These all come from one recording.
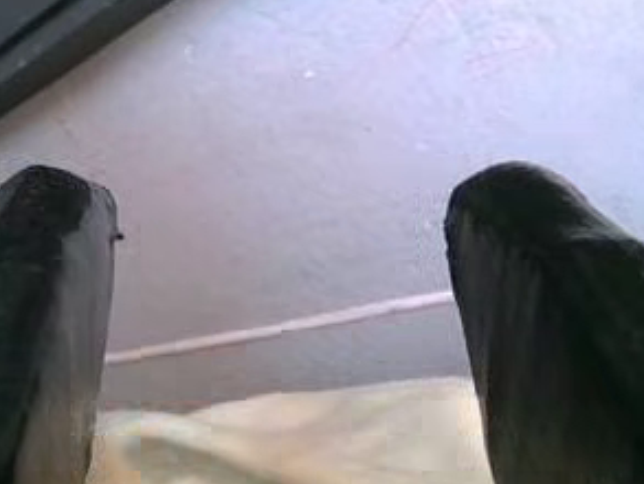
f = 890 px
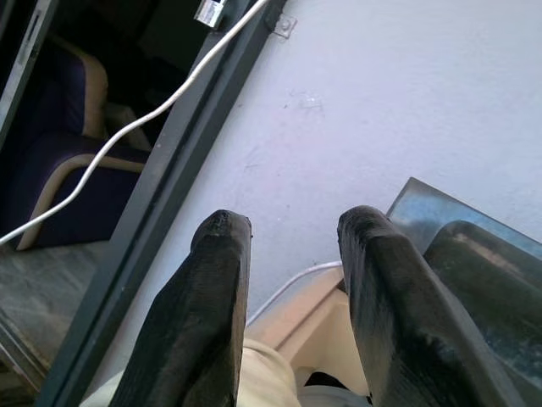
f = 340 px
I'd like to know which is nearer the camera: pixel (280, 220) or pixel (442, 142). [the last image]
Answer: Pixel (442, 142) is closest.
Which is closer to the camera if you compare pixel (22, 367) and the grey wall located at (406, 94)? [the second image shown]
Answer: The closer one is the grey wall located at (406, 94).
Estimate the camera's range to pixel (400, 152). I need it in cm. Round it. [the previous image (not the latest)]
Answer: I'd say 56 centimetres.
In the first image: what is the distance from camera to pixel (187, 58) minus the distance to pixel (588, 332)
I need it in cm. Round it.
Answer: 56 centimetres more distance.
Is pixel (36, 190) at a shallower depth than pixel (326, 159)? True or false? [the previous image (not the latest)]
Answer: true
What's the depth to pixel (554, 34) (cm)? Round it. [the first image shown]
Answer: Pixel (554, 34) sits about 51 centimetres away.
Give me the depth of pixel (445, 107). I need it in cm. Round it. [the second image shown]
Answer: Approximately 50 centimetres.
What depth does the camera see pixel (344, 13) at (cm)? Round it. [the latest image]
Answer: I'd estimate 56 centimetres.
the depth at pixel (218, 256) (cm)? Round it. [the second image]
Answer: 7 centimetres or so.
